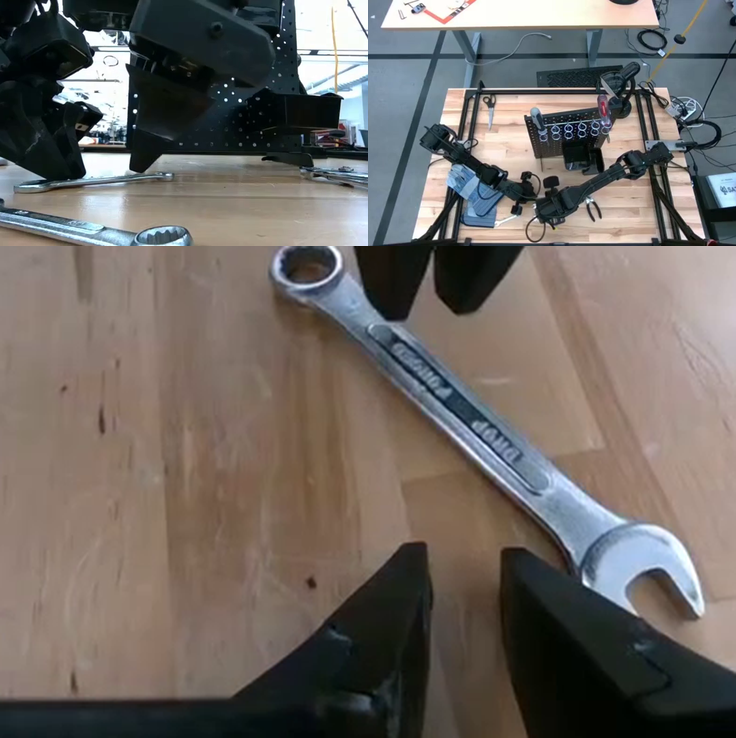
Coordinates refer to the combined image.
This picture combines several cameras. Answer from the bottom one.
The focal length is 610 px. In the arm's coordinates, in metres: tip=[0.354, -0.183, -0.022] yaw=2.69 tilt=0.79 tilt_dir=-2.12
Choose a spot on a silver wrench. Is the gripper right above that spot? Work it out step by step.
Silver wrench: pixel (472, 433)
Spot straight below the gripper: (468, 578)
Error right in the picture ~ 0.001 m
Error up in the picture ~ 0.027 m
Picture right, in the arm's axes = (cos(yaw), sin(yaw)) = (cos(2.69), sin(2.69)) = (-0.900, 0.436)
Picture up, in the arm's axes = (-sin(yaw), cos(yaw)) = (-0.436, -0.900)
Move = error right * picture right + error up * picture up = 0.001 * (-0.900, 0.436) + 0.027 * (-0.436, -0.900) = (-0.013, -0.024) m
Target = tip + move = (0.354, -0.183) + (-0.013, -0.024) = (0.341, -0.207) m
Length of the move = sqrt((-0.013)**2 + (-0.024)**2) = 0.027 m
Lined up (within 0.02 m)? 0.027 >= 0.02, so no
